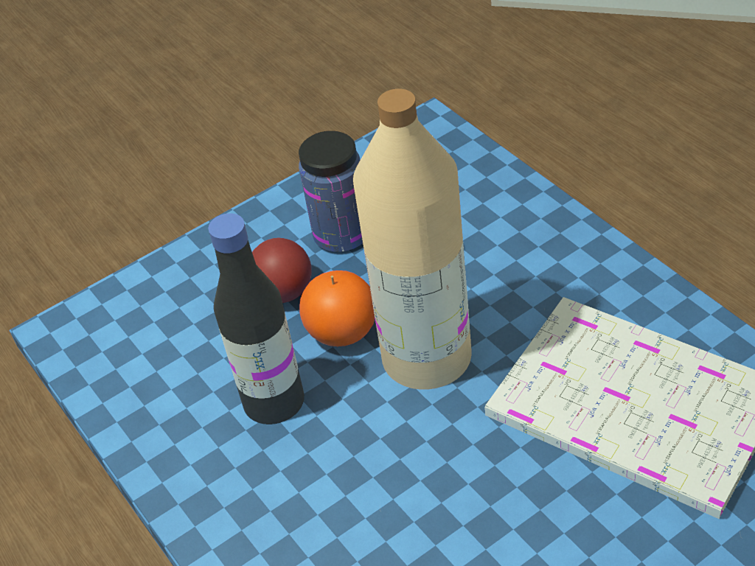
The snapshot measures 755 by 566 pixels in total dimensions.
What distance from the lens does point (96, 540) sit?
182.7 cm

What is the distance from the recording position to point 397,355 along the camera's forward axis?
3.670 ft

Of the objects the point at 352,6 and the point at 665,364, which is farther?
the point at 352,6

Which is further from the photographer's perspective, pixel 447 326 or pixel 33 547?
pixel 33 547

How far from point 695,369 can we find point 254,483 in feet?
1.373

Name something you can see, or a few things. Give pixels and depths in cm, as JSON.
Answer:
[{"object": "ball", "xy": [284, 266], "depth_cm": 119.6}]

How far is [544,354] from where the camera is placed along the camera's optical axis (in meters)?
1.140

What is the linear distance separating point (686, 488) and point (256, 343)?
38.9cm

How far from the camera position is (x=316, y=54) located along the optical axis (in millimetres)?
2642

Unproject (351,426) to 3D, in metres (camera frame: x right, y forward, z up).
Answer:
(-0.024, 1.122, -0.134)

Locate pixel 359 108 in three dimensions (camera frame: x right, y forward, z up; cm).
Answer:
(-3.7, 249.3, 36.2)

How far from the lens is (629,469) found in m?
1.042

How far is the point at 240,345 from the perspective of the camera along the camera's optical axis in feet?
3.455

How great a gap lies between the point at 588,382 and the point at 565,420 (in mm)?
49

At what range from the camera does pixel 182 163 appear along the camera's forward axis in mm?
2431

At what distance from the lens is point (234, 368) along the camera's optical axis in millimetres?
1091

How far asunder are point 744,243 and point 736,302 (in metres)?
0.144
